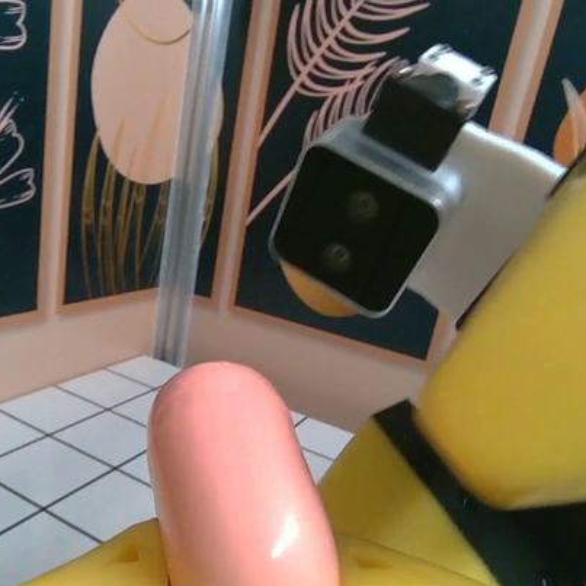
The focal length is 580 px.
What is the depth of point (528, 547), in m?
0.145
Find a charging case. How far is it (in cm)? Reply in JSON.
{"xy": [242, 509], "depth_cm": 6.5}
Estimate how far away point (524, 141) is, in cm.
66.2
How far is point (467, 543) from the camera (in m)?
0.140
